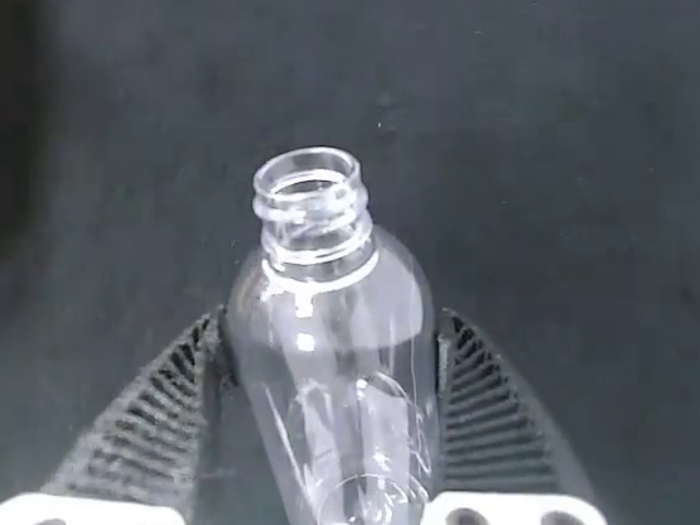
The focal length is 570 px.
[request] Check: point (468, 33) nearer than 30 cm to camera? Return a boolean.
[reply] True
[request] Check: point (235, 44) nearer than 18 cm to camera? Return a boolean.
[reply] False
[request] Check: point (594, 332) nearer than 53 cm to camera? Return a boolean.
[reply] True
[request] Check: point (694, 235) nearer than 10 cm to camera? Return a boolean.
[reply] False
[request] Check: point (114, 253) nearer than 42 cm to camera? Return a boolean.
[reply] True
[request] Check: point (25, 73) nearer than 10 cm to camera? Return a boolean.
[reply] False
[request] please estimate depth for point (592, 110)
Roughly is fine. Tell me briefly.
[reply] The depth at point (592, 110) is 24 cm.
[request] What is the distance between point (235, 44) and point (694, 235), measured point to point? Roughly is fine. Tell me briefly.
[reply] The distance of point (235, 44) from point (694, 235) is about 20 cm.
